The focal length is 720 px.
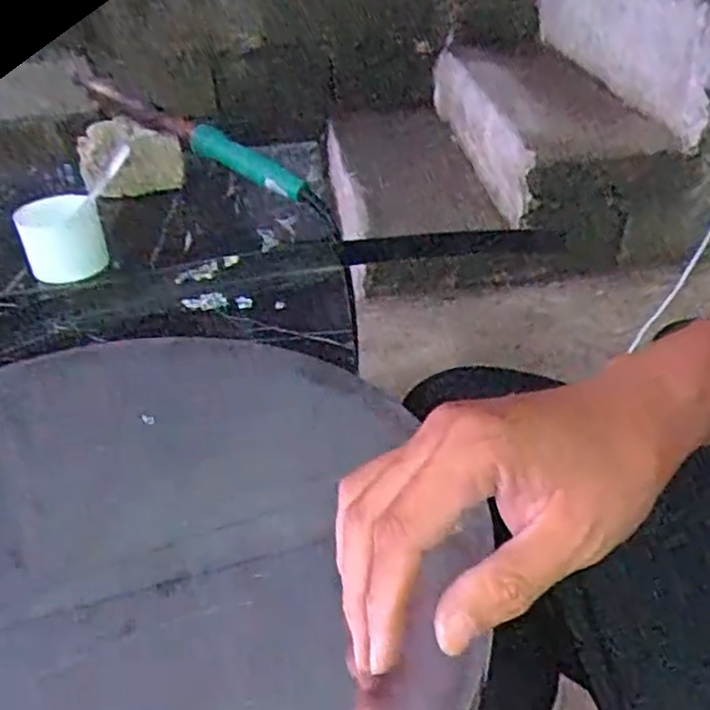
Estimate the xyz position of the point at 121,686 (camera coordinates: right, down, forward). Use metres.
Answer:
(-0.098, 0.140, 0.302)

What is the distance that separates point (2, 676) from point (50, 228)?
37.3 cm

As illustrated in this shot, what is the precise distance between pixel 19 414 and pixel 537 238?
1343 mm

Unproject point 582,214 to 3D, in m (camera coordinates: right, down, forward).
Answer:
(0.508, -0.314, 1.606)

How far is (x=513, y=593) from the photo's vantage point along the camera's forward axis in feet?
0.822

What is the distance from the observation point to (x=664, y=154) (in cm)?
158.6

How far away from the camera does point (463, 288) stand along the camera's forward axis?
1649 mm

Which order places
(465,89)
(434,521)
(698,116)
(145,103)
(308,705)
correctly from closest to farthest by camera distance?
(434,521)
(308,705)
(145,103)
(698,116)
(465,89)

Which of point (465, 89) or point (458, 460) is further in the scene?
point (465, 89)

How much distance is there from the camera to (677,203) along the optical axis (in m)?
1.683

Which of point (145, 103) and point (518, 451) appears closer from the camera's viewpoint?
point (518, 451)

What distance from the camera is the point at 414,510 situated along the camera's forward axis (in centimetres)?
25.6

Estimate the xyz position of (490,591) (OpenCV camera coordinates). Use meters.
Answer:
(0.047, 0.082, 0.249)

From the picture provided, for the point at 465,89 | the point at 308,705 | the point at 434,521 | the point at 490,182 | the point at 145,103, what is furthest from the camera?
the point at 465,89

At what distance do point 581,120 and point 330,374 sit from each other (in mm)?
1721

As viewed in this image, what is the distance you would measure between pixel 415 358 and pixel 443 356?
7.6cm

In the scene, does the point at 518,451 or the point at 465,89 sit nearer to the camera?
the point at 518,451

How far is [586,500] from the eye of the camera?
10.23 inches

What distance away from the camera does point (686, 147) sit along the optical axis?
5.253 ft

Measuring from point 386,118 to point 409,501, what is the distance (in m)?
2.167

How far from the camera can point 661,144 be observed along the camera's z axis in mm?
1590

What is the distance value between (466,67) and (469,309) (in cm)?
73.5

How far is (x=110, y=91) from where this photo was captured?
0.729m
